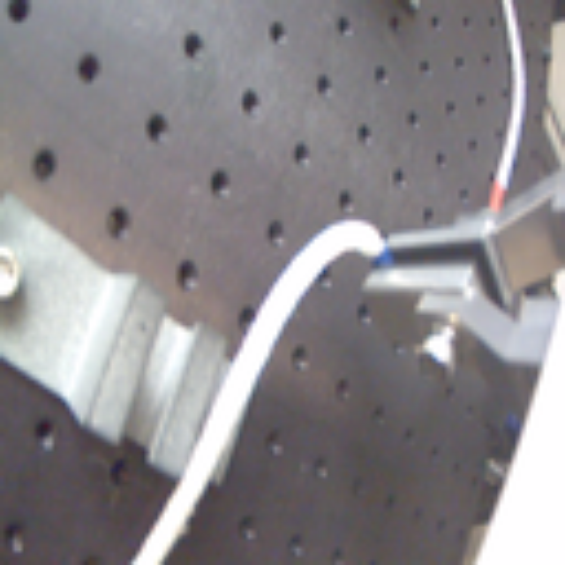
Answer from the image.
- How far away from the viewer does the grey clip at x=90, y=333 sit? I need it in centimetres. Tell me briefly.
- In camera coordinates, the grey clip at x=90, y=333 has a depth of 11.5 centimetres.
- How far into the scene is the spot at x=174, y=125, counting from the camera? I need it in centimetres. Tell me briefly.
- The spot at x=174, y=125 appears at a camera distance of 13.4 centimetres.
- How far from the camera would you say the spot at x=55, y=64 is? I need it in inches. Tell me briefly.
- The spot at x=55, y=64 lies at roughly 4.4 inches from the camera.
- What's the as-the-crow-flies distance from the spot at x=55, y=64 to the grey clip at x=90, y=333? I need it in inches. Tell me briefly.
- The spot at x=55, y=64 and the grey clip at x=90, y=333 sit about 2.2 inches from each other.
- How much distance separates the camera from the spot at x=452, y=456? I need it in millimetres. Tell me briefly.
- From where the picture was taken, the spot at x=452, y=456 is about 226 millimetres away.
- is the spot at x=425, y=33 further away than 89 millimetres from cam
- Yes
